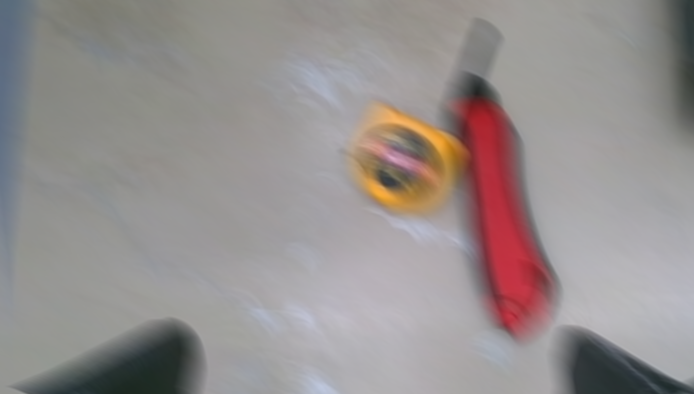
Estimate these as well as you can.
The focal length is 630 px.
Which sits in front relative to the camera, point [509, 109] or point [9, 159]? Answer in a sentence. That would be point [509, 109].
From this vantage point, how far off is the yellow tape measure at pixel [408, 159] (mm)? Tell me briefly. Somewhere near 384 mm.
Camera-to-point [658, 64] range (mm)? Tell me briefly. 381 mm.
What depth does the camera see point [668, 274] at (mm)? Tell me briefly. Roughly 357 mm from the viewpoint.
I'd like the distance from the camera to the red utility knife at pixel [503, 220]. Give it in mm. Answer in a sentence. I'd say 366 mm.
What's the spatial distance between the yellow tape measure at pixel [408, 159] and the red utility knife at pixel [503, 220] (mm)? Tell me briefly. 69 mm
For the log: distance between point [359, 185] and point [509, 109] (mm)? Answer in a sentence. My estimate is 109 mm.
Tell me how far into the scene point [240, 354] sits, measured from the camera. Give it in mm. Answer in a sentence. I'd estimate 406 mm.
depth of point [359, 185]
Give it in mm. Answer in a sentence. It's roughly 410 mm from the lens.
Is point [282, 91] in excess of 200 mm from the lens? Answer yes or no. yes
